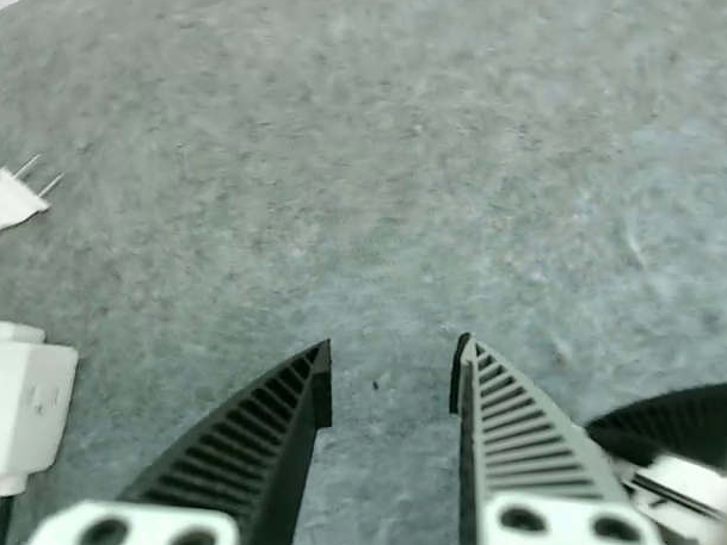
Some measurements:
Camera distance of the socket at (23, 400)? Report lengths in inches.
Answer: 7.7 inches
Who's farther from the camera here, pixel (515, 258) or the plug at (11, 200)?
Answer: The plug at (11, 200)
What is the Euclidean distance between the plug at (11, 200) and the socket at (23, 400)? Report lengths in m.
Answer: 0.094 meters
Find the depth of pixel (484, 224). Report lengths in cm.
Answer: 20.8 centimeters
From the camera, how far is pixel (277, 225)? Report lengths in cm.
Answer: 22.4 centimeters
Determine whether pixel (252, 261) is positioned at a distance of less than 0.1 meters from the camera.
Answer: No
